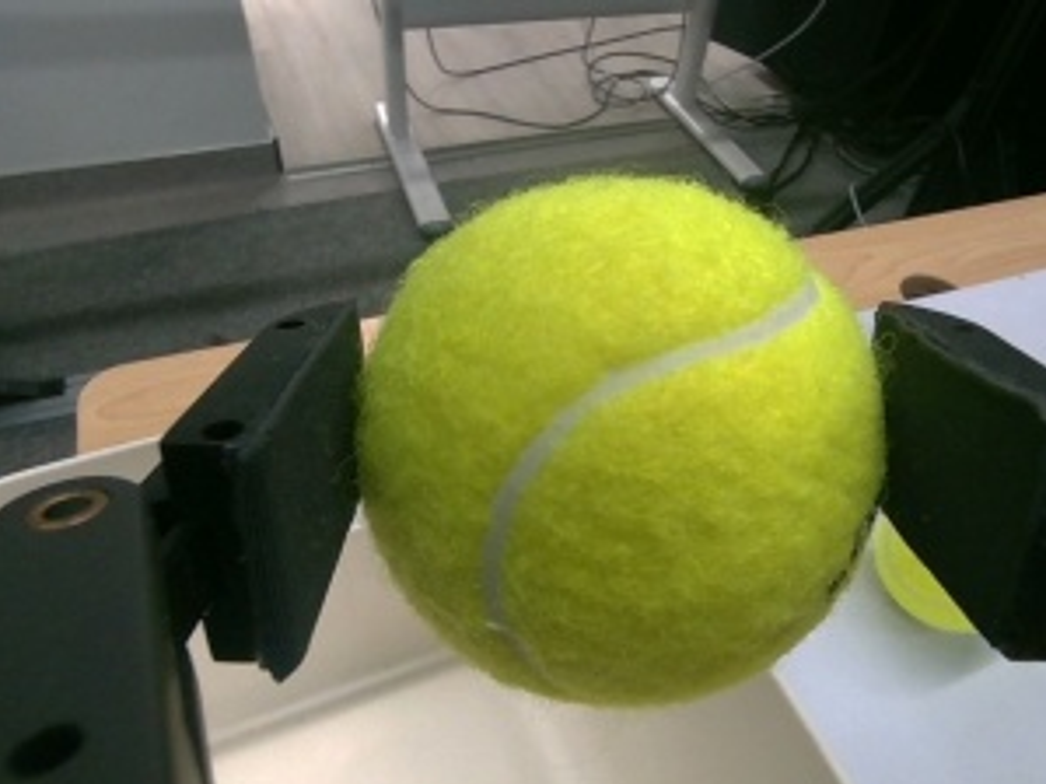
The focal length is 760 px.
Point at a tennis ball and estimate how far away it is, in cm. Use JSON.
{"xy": [620, 439], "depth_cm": 7.9}
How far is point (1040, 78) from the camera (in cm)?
140.6
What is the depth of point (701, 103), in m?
2.040
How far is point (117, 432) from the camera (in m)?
0.388
